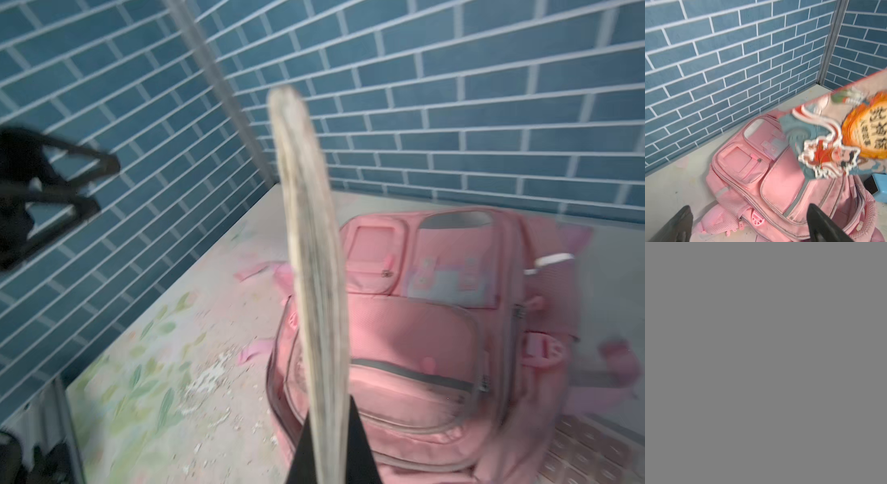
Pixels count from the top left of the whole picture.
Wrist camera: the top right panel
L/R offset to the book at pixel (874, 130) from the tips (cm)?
20.4 right
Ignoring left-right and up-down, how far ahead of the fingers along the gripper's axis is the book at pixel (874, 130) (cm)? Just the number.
13.1
